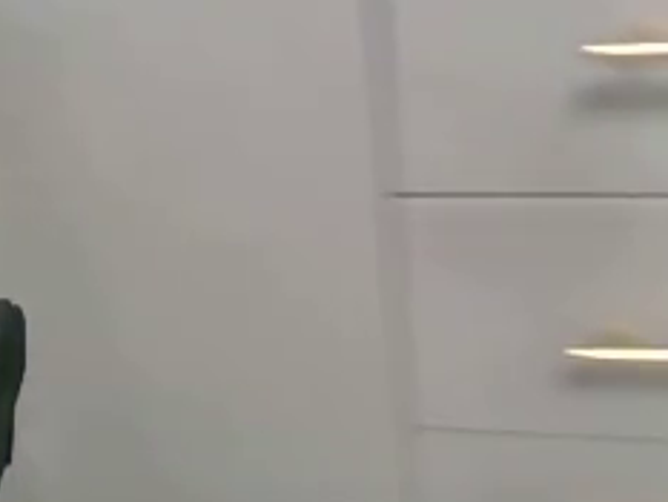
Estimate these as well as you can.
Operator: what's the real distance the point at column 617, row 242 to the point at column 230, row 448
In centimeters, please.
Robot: 38.9 centimeters
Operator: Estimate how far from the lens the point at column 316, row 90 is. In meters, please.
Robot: 0.623 meters
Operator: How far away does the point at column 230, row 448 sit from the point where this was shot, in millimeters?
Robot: 835 millimeters
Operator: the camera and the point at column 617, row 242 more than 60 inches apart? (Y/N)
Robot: N
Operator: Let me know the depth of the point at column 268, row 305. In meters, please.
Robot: 0.729 meters
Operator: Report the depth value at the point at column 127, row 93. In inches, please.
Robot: 25.4 inches
